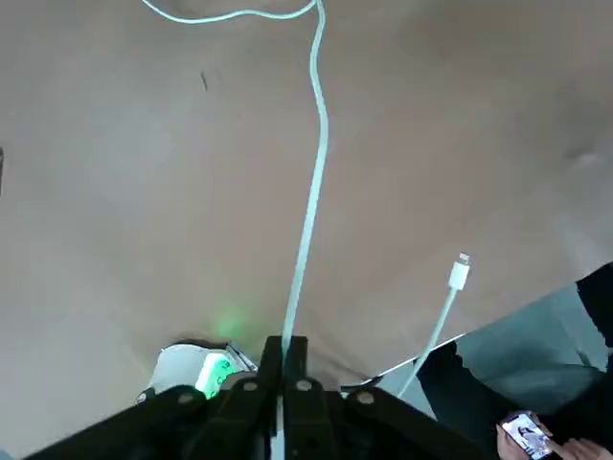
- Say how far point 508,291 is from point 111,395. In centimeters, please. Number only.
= 77.0
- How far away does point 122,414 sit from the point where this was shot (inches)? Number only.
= 3.8
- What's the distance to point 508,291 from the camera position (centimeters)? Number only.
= 52.4
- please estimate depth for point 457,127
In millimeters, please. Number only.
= 437
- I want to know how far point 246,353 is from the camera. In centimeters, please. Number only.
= 65.4
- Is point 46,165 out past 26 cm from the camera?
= Yes
